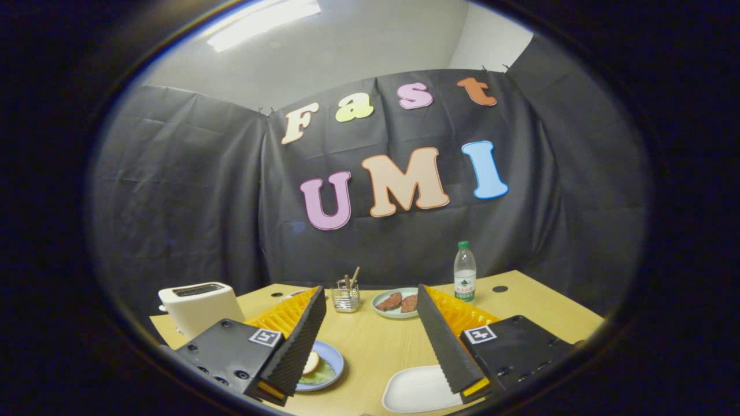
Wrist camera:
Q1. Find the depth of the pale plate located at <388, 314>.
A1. 48.0 cm

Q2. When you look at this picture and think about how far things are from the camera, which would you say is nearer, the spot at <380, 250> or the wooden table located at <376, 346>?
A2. the wooden table located at <376, 346>

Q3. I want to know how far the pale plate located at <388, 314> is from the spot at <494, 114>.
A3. 120.1 cm

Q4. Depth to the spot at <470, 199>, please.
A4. 79.8 cm

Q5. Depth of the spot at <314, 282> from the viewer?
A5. 96.4 cm

